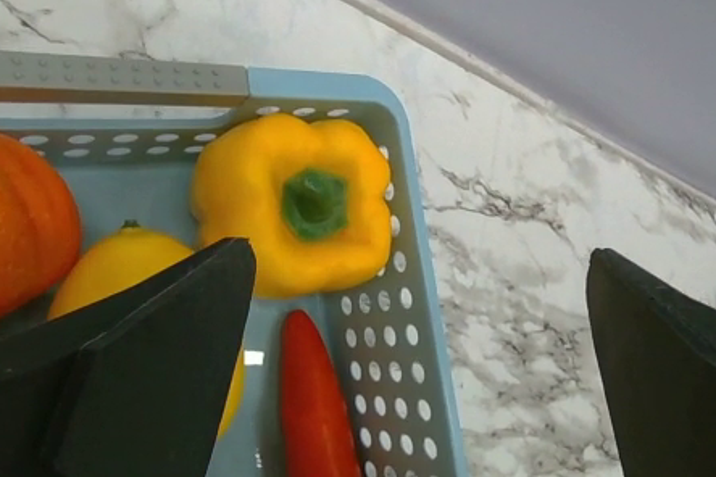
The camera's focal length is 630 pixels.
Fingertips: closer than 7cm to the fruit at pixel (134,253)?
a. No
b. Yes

a

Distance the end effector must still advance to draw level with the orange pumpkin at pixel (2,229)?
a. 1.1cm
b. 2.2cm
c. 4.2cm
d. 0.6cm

b

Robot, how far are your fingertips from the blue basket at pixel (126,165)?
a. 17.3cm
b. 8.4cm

a

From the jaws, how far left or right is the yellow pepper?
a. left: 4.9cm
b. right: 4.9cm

a

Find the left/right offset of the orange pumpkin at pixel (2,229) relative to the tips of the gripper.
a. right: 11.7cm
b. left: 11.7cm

b

